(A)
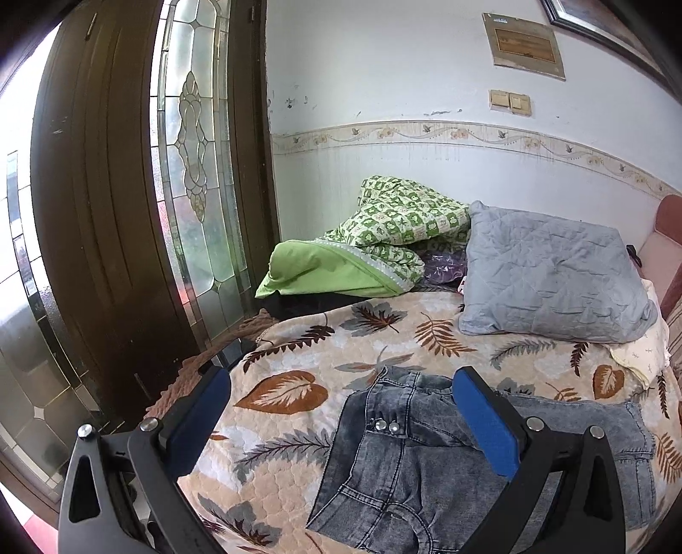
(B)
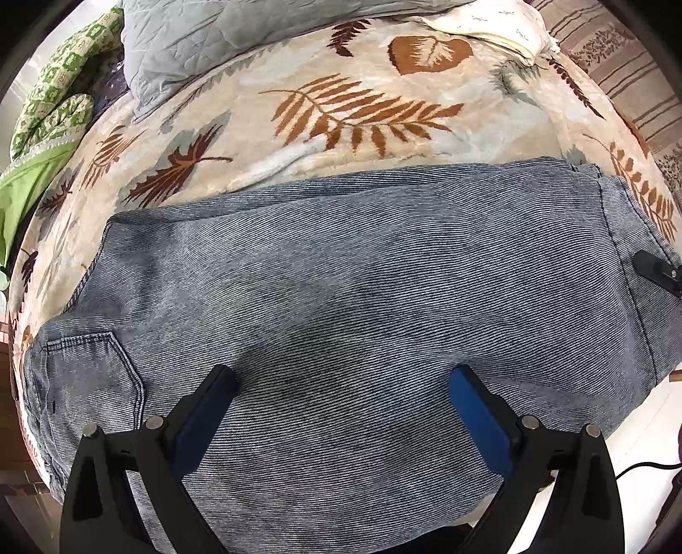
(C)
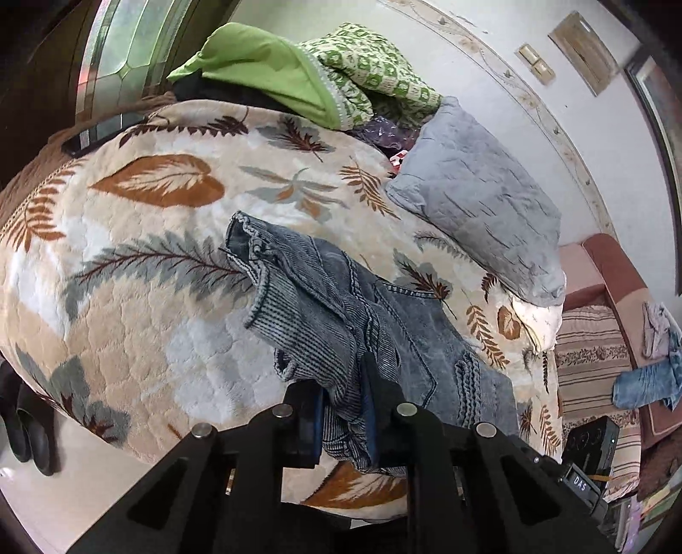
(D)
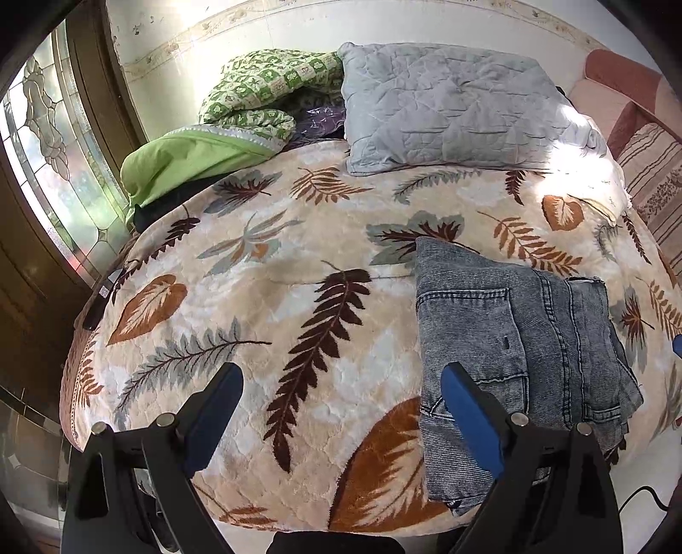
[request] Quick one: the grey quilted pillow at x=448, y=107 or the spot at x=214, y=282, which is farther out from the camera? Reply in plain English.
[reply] I'd go with the grey quilted pillow at x=448, y=107.
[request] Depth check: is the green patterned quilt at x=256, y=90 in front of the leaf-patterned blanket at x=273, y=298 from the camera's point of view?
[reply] No.
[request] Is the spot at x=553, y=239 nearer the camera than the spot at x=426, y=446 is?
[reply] No.
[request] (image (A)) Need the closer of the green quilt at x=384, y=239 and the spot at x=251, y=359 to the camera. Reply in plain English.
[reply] The closer one is the spot at x=251, y=359.
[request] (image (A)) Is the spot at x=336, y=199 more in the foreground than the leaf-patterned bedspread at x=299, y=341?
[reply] No.
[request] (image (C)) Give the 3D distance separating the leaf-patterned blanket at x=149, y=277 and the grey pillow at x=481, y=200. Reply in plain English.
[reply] The distance is about 650 mm.
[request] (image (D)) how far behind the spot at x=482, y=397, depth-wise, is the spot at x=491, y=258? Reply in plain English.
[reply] The spot at x=491, y=258 sits 223 mm further back.
